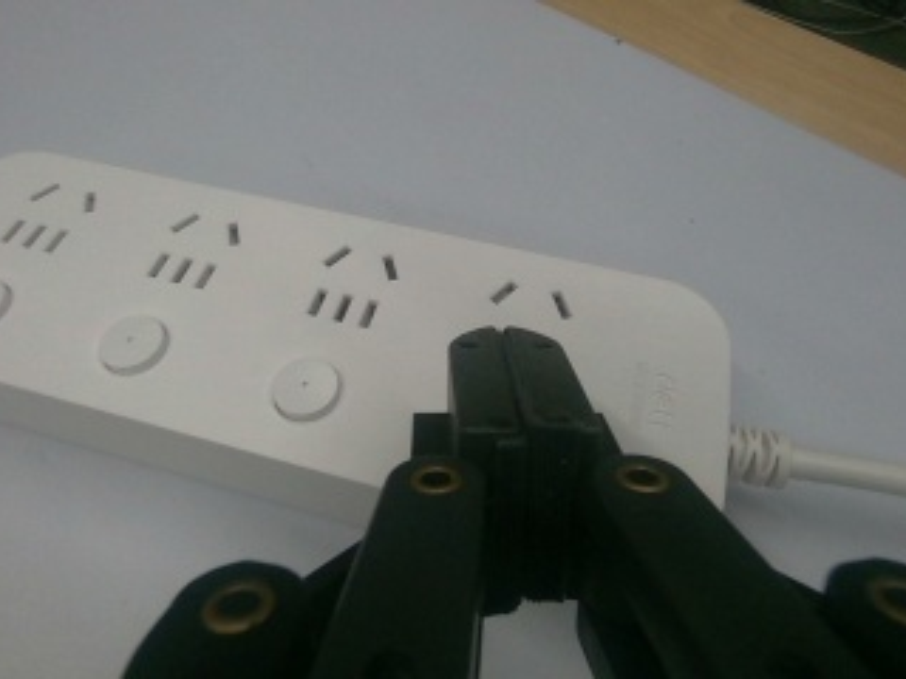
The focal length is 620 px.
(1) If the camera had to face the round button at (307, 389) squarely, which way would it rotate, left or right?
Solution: left
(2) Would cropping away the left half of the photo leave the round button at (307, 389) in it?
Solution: no
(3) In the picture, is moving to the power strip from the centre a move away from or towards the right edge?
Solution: away from
